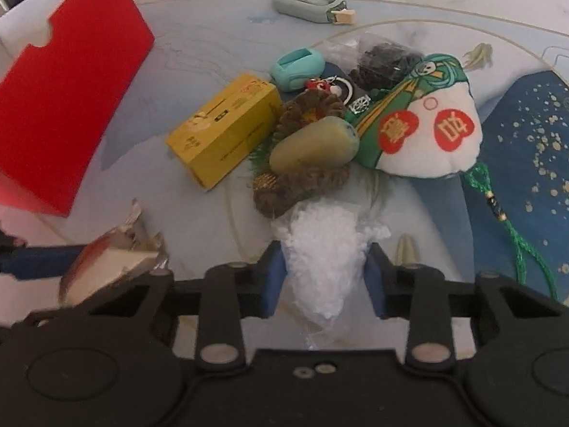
the yellow box at x=225, y=130 breadth (centimeters) ... 3.9
the red-and-white cardboard box at x=27, y=154 z-depth (centimeters) ... 18.3
the yellow box at x=225, y=130 camera range (centimeters) ... 19.6
